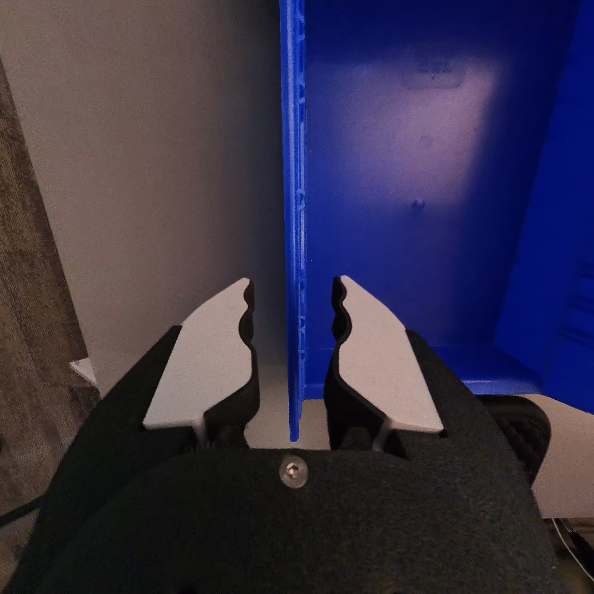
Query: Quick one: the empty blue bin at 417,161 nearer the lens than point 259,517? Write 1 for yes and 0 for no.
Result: 0
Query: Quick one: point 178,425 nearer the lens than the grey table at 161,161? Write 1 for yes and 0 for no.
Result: 1
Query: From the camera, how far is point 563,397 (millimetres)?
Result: The camera is 186 millimetres from point 563,397.
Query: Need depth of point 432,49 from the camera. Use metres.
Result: 0.172 metres.
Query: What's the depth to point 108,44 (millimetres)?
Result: I'd say 168 millimetres.
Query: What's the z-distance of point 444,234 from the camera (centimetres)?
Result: Somewhere near 21.0 centimetres.
